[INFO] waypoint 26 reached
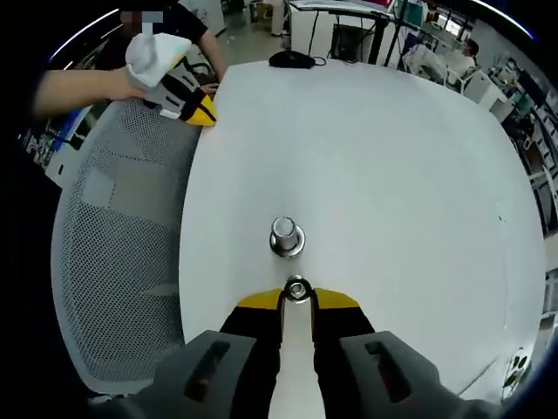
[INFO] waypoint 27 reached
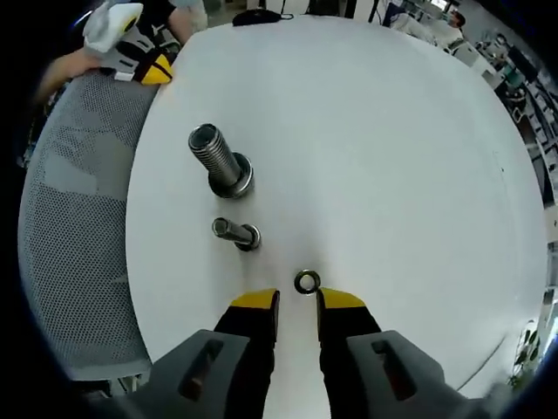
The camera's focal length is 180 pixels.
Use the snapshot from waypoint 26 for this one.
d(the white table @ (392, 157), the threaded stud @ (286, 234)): 219 mm
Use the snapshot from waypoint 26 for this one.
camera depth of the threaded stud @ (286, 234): 138 mm
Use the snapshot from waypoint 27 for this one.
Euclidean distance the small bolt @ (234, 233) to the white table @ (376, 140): 159 mm
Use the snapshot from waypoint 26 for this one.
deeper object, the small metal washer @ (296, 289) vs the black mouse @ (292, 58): the black mouse
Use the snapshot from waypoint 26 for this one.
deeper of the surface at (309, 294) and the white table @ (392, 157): the white table @ (392, 157)
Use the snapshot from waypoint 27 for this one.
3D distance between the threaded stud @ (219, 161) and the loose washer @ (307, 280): 103 mm
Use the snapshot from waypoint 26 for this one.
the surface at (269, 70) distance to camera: 348 mm
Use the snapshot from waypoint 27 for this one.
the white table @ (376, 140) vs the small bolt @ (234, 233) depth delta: 67 mm
